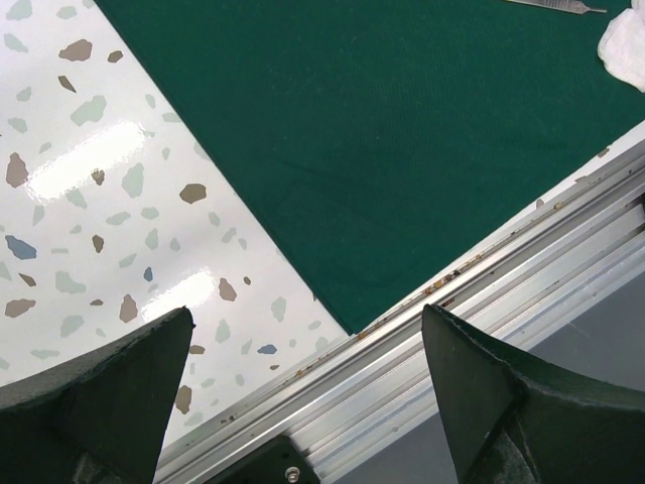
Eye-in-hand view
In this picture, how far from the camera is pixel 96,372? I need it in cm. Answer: Relative to the camera, pixel 96,372 sits at a depth of 8.6cm.
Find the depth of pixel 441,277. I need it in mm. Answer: Relative to the camera, pixel 441,277 sits at a depth of 353mm.
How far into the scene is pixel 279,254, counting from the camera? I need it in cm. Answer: The estimated depth of pixel 279,254 from the camera is 31.5cm.
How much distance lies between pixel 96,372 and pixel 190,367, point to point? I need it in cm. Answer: The distance of pixel 96,372 from pixel 190,367 is about 25.3cm.
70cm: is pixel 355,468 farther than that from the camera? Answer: No.
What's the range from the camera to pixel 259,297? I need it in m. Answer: Along the camera's viewing axis, pixel 259,297 is 0.319m out.
